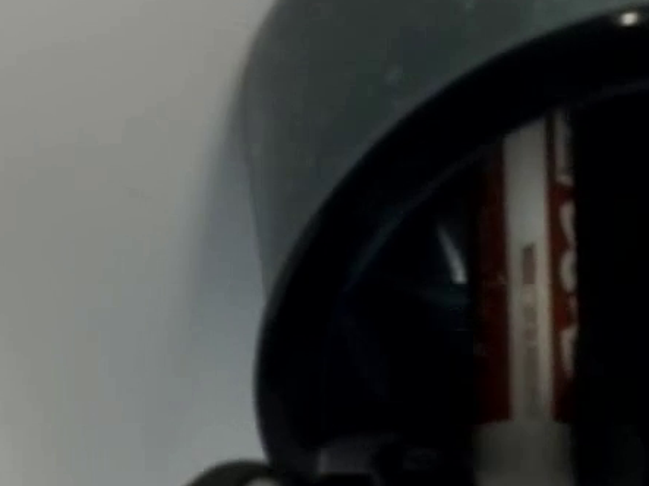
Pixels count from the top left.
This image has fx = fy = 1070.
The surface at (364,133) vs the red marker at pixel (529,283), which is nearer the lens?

The surface at (364,133).

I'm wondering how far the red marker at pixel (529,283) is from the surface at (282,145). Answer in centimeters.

4.2 cm.

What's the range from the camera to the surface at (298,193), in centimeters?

14.4 cm.

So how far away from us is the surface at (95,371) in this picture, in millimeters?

244 mm.

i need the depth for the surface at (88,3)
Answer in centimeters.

20.3 cm.

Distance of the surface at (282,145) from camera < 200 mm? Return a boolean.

True

